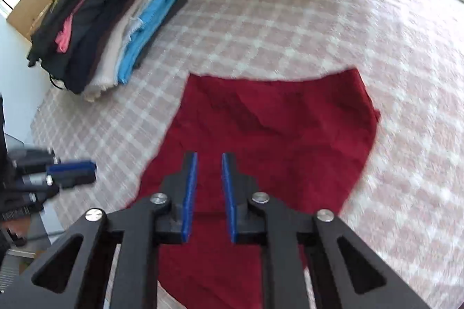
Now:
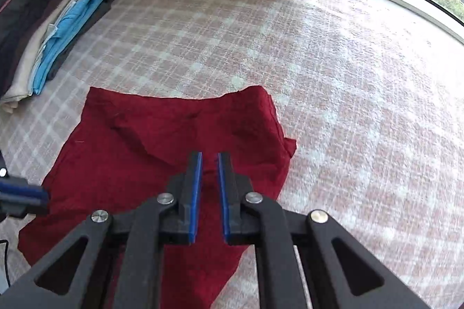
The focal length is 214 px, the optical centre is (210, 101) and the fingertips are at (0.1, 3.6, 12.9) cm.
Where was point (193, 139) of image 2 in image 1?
[303, 113]
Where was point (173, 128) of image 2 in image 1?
[283, 105]
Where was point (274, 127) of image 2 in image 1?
[367, 101]
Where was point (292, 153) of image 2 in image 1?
[378, 122]
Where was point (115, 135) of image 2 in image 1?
[224, 115]
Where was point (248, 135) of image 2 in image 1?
[347, 107]
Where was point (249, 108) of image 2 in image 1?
[346, 86]
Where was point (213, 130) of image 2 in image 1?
[319, 104]
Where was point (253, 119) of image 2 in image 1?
[350, 95]
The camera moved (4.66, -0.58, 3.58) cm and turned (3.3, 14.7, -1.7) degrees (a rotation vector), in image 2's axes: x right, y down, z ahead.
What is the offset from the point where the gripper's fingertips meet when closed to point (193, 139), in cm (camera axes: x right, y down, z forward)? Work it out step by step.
Same point in image 1: (303, 113)
Lens distortion: too large to triangulate
Estimated depth ≈ 16.2 cm
Right of the camera = (x − centre x) × depth / focal length = (193 − 210) × 16.2 / 214 = -1.3 cm
Down from the camera = (y − centre y) × depth / focal length = (139 − 101) × 16.2 / 214 = 2.9 cm
From the fingertips = (right, down, depth) − fingertips = (-1.3, 2.9, 16.2) − (0.1, 3.6, 12.9) = (-1.4, -0.7, 3.3) cm
Between the fingers? no
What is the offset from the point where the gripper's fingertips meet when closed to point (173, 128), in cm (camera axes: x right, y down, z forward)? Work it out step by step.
Same point in image 1: (283, 105)
Lens distortion: small
Without the rotation = (283, 105) rotated by (-3.3, -14.7, 1.7) degrees = (225, 118)
Parallax in x = 225 − 173 = 52 px
Pixels from centre = 225 − 210 = 15 px
Depth = (focal length × move right − pixels from centre × move ahead) / parallax = (214 × 4.66 − 15 × 3.58) / 52 = (997.24 − 53.7) / 52 = 943.54 / 52 = 18.1 cm
Right of the camera = (x − centre x) × depth / focal length = (173 − 210) × 18.1 / 214 = -3.1 cm
Down from the camera = (y − centre y) × depth / focal length = (128 − 101) × 18.1 / 214 = 2.3 cm
From the fingertips = (right, down, depth) − fingertips = (-3.1, 2.3, 18.1) − (0.1, 3.6, 12.9) = (-3.2, -1.3, 5.2) cm
Between the fingers? no
